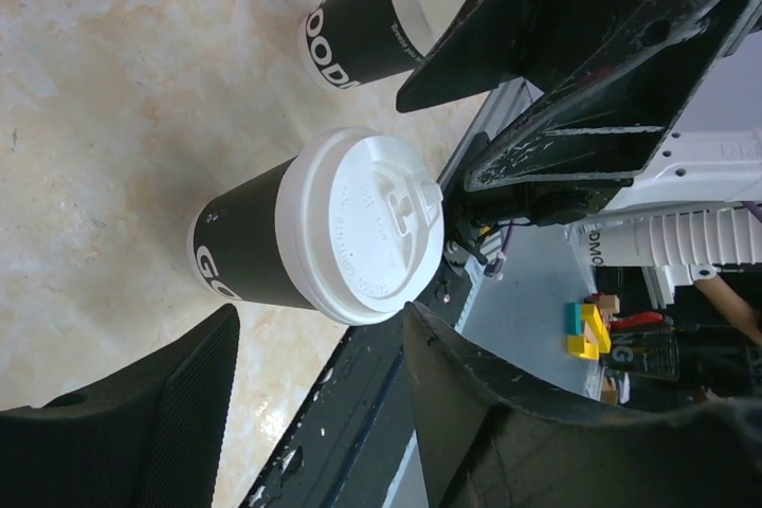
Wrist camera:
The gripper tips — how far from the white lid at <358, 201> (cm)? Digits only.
6.0
